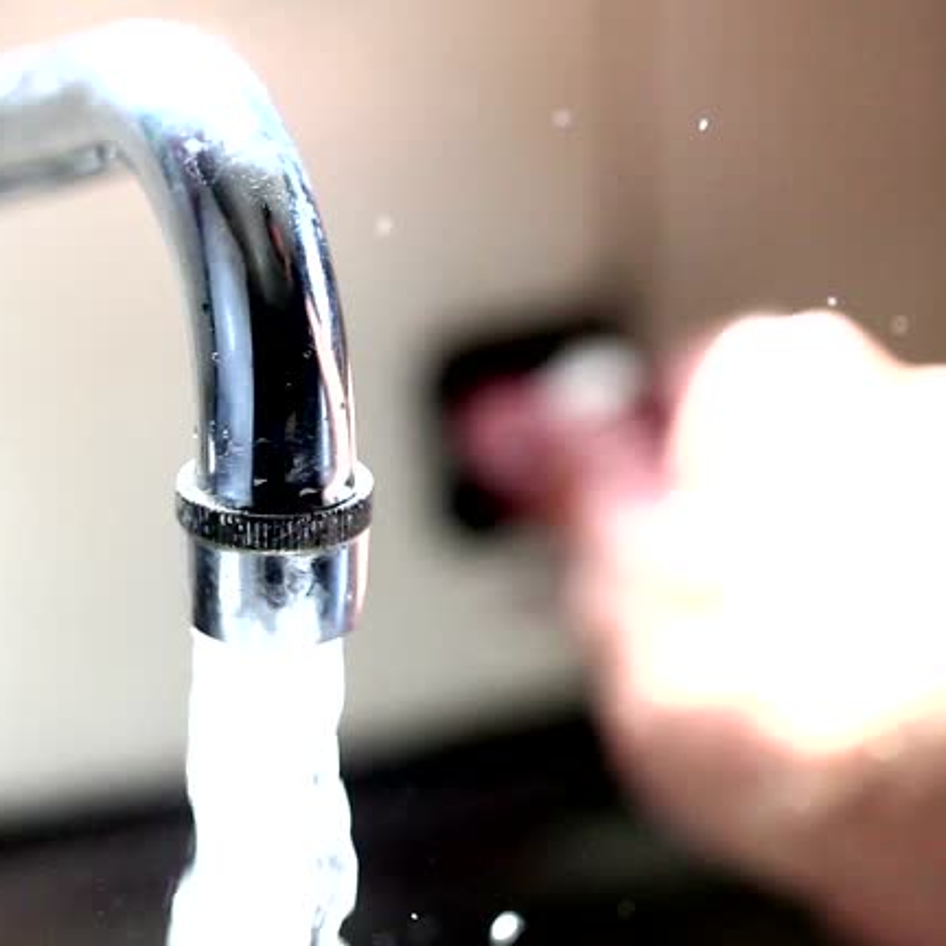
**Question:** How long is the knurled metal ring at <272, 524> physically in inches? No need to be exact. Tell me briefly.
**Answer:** I make the knurled metal ring at <272, 524> about 1 in.

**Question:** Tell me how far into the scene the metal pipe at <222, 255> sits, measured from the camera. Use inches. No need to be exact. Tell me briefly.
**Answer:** The camera is 12 in from the metal pipe at <222, 255>.

